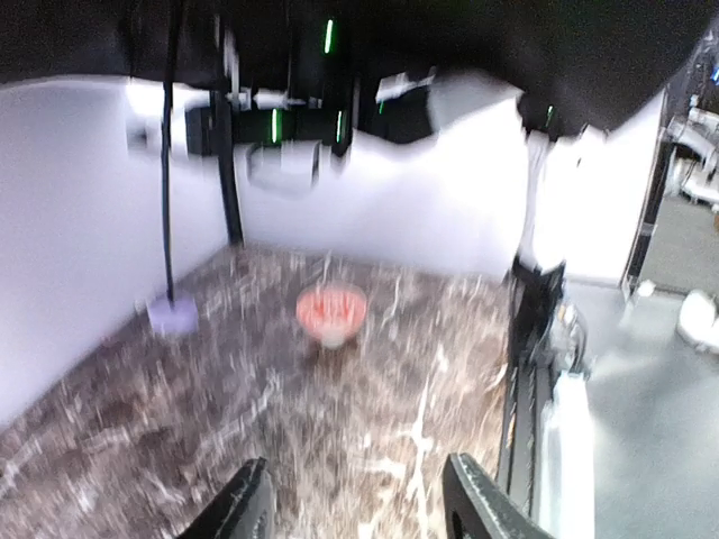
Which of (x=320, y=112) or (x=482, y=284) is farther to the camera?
(x=482, y=284)

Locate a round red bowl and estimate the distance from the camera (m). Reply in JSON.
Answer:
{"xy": [331, 314], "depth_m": 0.671}

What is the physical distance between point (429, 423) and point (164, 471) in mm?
356

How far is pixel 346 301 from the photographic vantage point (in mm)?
665

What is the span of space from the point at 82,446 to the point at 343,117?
0.556 metres

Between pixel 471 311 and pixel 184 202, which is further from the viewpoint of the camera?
pixel 184 202

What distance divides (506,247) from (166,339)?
71.8 centimetres

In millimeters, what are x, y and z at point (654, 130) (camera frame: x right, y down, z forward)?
(604, -279, 562)

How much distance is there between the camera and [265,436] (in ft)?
1.546

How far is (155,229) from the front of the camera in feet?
2.536

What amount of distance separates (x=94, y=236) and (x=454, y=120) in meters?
0.649

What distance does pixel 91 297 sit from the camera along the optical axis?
0.625m

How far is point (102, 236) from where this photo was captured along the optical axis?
0.639 metres

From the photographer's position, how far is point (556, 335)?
0.607 metres

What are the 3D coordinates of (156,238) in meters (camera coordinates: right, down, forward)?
(-0.430, -0.073, 0.783)

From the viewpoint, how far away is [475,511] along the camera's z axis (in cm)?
6.3

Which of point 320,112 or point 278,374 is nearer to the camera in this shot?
point 320,112

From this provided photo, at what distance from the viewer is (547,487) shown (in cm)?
36.9
